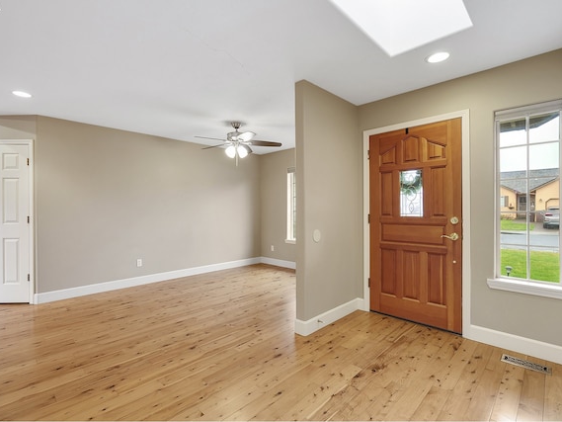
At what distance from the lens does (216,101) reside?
3.52 metres

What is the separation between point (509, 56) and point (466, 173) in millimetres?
1034

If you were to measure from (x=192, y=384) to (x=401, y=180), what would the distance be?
9.42 feet

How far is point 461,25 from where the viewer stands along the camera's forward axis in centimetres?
218

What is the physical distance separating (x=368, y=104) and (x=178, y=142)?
11.5ft

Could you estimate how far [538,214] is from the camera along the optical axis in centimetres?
266

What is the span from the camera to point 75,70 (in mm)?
2674

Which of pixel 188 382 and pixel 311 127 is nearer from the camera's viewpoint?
pixel 188 382

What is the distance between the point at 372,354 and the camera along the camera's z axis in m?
2.58

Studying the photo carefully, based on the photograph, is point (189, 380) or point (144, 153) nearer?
point (189, 380)

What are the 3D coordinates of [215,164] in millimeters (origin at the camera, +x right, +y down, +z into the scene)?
(-1370, -973, 6004)

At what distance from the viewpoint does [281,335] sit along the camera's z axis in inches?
116

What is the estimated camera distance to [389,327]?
3.15 metres

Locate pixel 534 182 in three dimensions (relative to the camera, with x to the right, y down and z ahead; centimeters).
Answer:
(227, -26, 267)

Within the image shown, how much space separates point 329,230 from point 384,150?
3.81 feet

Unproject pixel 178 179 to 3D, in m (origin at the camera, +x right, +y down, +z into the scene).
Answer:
(-1.95, -0.60, 5.40)

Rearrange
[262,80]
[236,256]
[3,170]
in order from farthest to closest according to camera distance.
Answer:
[236,256], [3,170], [262,80]

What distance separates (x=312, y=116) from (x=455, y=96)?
4.72ft

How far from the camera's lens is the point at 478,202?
2848mm

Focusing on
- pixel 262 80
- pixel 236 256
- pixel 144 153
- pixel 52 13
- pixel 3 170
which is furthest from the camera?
pixel 236 256

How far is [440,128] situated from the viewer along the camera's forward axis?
305cm

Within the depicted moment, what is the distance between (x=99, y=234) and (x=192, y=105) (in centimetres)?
258

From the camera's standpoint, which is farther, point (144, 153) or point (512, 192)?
point (144, 153)
